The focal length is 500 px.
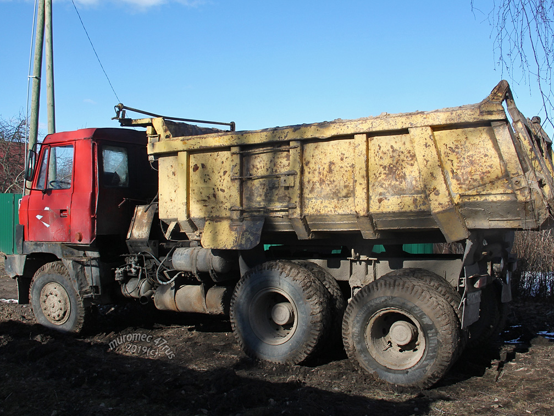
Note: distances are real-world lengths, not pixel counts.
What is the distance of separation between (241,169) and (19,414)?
118 inches

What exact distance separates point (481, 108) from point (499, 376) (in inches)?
100

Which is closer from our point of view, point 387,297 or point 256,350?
point 387,297

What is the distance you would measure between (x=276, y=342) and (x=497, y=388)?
218 centimetres

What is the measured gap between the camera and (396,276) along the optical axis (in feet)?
15.3

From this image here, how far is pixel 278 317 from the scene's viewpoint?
5.37 meters

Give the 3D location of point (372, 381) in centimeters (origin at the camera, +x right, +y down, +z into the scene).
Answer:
(90, 162, 464)

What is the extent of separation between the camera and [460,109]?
424 cm

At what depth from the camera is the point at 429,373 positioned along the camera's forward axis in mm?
4342

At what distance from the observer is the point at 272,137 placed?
5217mm

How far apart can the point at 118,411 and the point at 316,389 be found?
1.65 meters

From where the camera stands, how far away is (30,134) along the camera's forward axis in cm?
1193

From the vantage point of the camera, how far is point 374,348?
4678mm

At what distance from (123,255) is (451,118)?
461cm

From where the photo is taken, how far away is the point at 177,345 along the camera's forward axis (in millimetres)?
6162

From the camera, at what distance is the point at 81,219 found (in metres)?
6.67

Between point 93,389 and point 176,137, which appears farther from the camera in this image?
point 176,137

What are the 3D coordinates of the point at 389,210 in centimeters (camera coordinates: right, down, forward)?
(105, 2, 461)

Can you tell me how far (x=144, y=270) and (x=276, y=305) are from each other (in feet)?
7.06

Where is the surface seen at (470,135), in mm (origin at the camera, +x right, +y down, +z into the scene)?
(1660, -624, 4218)
